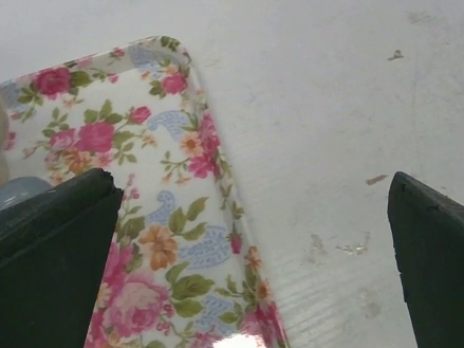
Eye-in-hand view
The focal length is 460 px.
Prompt: With columns numbered from the right edge, is the column shift that would bring the floral tray at (109, 111) to the centre negative or positive?
Response: Negative

Prompt: If the camera turned toward the floral tray at (109, 111) and badly overshot, from which edge of the view would the floral tray at (109, 111) leave, left or right?
Response: Right

